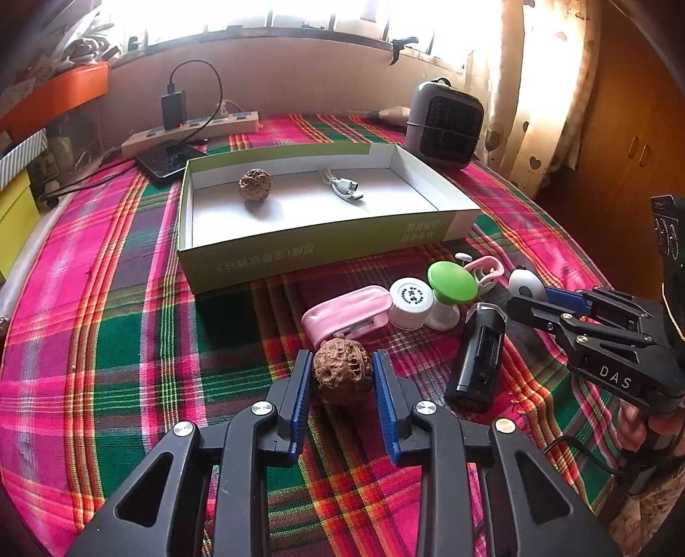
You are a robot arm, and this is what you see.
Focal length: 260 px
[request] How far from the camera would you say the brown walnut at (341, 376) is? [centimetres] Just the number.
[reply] 10.5
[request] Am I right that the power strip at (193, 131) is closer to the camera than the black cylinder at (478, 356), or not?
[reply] No.
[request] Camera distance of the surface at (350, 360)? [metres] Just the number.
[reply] 0.110
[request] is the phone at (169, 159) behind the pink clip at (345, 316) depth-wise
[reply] Yes.
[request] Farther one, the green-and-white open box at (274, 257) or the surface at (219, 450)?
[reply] green-and-white open box at (274, 257)
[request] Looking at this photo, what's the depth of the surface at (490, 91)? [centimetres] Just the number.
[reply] 39.8
